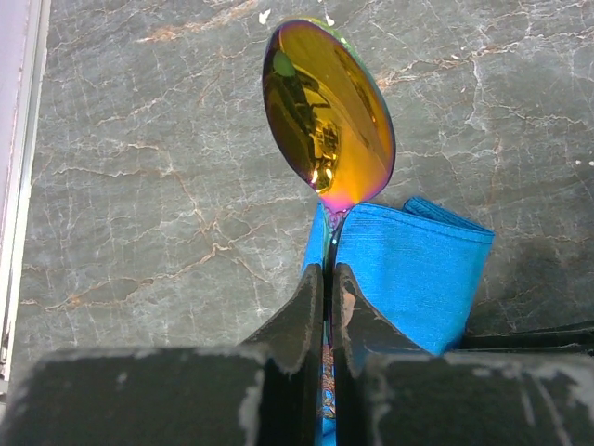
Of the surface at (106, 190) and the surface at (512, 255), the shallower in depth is the surface at (512, 255).
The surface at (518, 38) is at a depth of 22.9 cm.
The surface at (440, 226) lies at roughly 21.6 cm from the camera.
